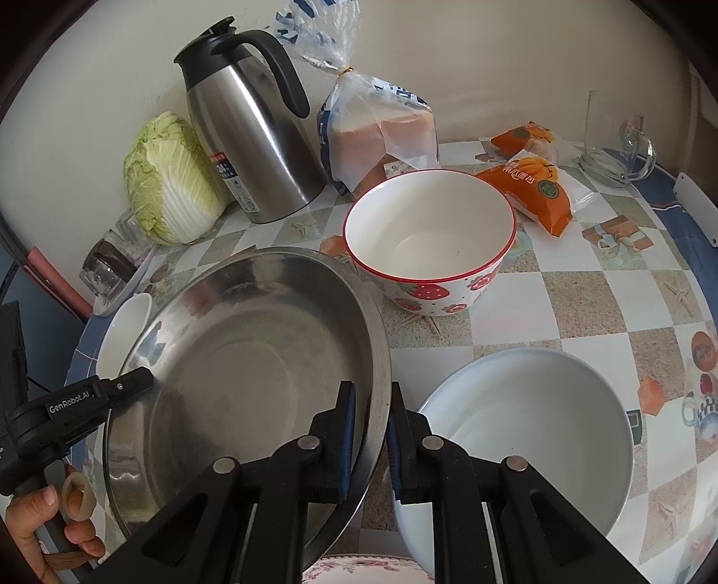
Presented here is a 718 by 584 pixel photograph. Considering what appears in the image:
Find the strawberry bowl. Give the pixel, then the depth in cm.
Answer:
[431, 238], 22.3 cm

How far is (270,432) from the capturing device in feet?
0.515

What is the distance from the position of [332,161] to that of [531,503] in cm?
28.8

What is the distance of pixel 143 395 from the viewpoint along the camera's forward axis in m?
0.175

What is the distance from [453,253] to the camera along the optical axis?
210 mm

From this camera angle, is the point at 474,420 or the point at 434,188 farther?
the point at 434,188

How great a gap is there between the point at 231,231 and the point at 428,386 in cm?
34.2

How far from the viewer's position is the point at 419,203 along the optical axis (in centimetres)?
20.7

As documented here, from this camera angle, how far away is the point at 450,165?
29.4 cm

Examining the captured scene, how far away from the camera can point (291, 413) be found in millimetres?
161

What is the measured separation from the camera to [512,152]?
260 millimetres

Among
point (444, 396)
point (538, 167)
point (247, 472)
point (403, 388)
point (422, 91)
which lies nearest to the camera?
point (247, 472)

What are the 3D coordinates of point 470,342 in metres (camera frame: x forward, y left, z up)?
(0.176, -0.072, -0.017)

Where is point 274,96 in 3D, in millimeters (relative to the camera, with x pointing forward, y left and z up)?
(223, 100, 245)

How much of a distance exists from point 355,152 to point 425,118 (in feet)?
0.253

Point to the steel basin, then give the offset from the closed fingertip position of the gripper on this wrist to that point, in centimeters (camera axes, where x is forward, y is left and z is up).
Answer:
[251, 360], offset (5.9, 8.3, 0.5)

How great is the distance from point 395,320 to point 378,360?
3.44 inches

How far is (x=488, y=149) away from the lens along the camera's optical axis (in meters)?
0.299

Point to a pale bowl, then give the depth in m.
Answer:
(530,431), 0.121 m

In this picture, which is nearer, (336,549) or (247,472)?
(247,472)
